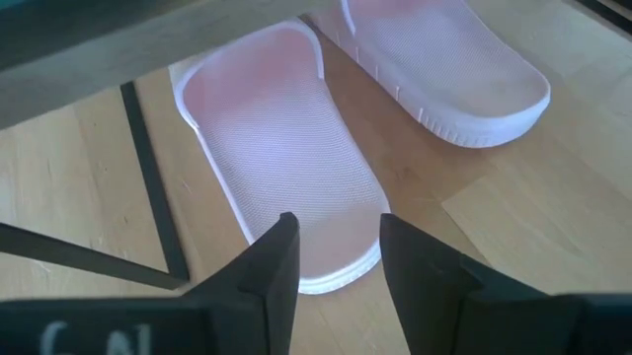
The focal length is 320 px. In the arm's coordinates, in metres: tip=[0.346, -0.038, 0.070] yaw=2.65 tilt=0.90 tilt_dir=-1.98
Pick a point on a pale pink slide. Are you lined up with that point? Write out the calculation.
Pale pink slide: at (255, 103)
Going straight down, the gripper lands at: (350, 274)
Gap right in the image ≈ -0.055 m
Gap up in the image ≈ 0.108 m
Image right, in the arm's axes = (cos(yaw), sin(yaw)) = (cos(2.65), sin(2.65)) = (-0.882, 0.472)
Image up, in the arm's axes = (-sin(yaw), cos(yaw)) = (-0.472, -0.882)
Move = gap right * image right + gap up * image up = -0.055 * (-0.882, 0.472) + 0.108 * (-0.472, -0.882) = (-0.002, -0.121) m
Target = tip + move = (0.346, -0.038) + (-0.002, -0.121) = (0.344, -0.159) m
Distance to move = sqrt((-0.002)^2 + (-0.121)^2) = 0.121 m
Lined up (within 0.02 m)? 0.121 >= 0.02, so no
